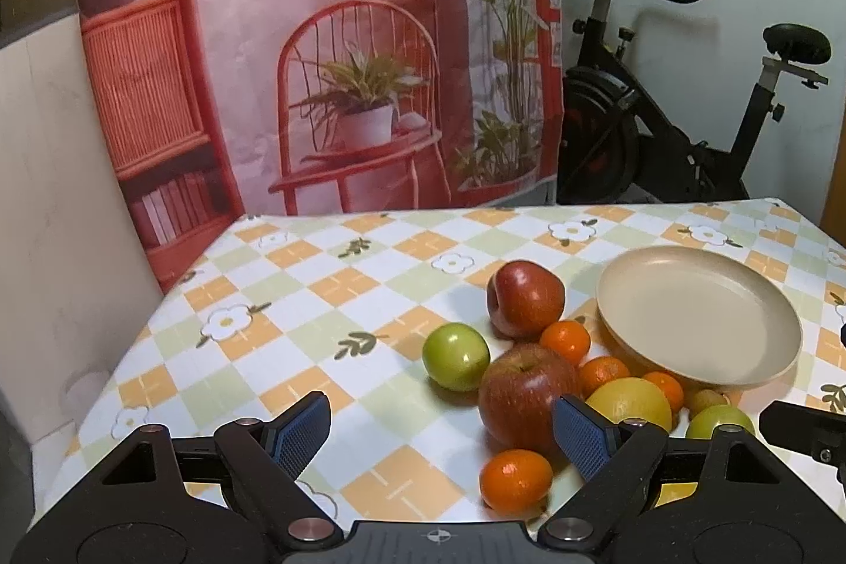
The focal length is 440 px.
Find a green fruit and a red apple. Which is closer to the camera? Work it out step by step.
Green fruit: pixel (456, 356), depth ≈ 29.1 cm
Red apple: pixel (519, 390), depth ≈ 23.6 cm
Depths: 23.6 < 29.1
Closer to the camera: red apple
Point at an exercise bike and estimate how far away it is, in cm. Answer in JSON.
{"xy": [603, 149], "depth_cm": 134.6}
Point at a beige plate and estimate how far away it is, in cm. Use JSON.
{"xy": [698, 314], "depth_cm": 34.9}
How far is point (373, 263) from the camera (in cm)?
47.1
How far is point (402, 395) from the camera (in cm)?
31.4
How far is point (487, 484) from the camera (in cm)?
21.9
